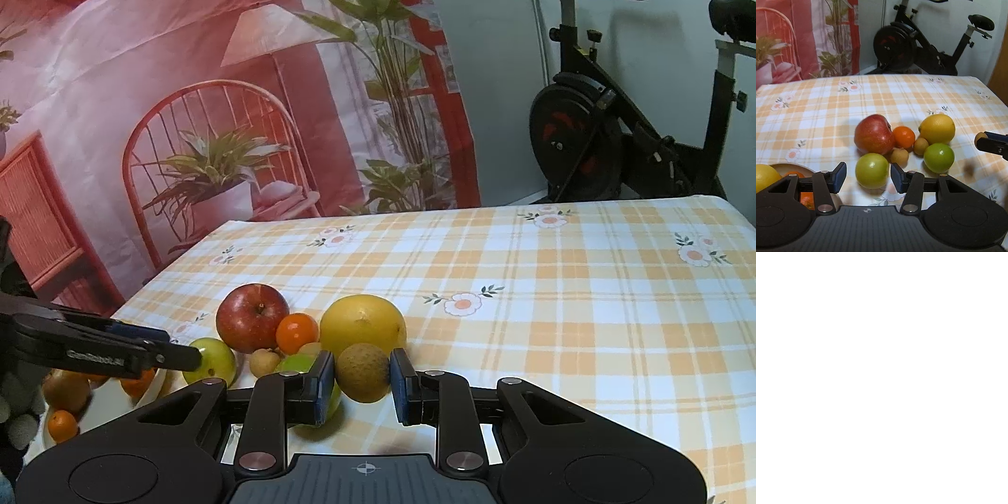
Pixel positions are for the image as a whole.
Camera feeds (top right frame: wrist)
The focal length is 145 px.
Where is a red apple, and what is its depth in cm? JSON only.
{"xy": [874, 133], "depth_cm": 19.4}
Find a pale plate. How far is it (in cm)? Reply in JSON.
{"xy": [793, 165], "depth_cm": 18.4}
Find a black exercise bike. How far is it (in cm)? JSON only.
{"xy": [919, 48], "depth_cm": 103.4}
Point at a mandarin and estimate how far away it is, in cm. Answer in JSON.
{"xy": [904, 136], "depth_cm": 22.1}
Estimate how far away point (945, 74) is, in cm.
99.8
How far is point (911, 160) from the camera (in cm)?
22.4
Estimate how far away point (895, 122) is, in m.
0.28
